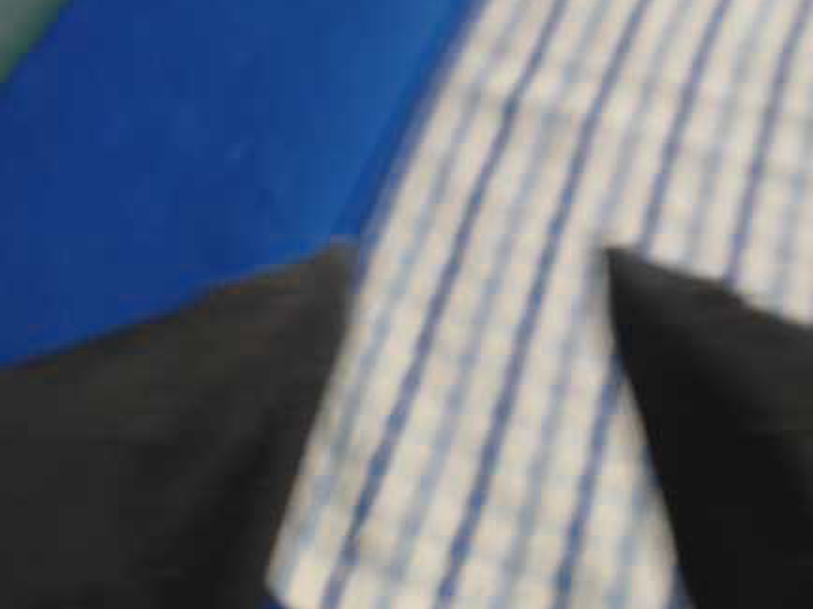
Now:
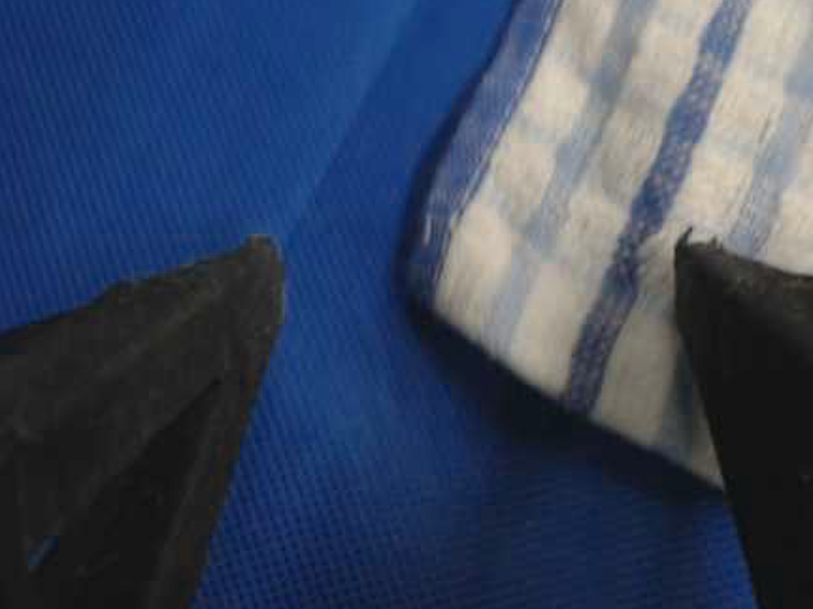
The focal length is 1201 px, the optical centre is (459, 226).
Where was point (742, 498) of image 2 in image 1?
on the gripper
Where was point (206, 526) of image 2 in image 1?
on the gripper
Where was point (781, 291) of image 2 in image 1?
on the gripper
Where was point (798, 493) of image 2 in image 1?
on the gripper
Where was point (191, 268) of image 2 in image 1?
on the gripper
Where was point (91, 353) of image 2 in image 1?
on the gripper
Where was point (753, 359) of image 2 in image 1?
on the gripper
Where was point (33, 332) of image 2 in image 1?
on the gripper
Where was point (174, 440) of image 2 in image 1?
on the gripper
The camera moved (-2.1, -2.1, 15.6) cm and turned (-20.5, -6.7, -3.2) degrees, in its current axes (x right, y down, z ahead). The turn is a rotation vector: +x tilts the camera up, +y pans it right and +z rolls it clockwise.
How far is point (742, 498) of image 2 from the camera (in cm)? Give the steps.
In image 1: it moves with the camera, so can't triangulate
Depth by eye: about 13.5 cm
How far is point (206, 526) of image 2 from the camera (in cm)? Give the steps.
In image 1: it moves with the camera, so can't triangulate
Depth by eye: about 13.7 cm
